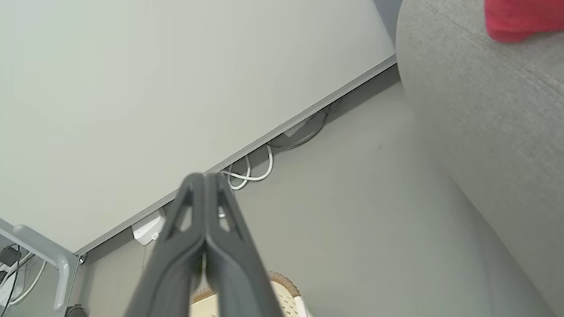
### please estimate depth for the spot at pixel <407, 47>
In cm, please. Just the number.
40.8

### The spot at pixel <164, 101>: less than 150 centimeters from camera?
yep

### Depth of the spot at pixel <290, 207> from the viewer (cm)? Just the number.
74.0

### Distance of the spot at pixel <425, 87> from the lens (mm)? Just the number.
386

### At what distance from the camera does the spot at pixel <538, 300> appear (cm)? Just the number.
47.0

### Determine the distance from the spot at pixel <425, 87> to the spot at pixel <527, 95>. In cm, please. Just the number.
13.2

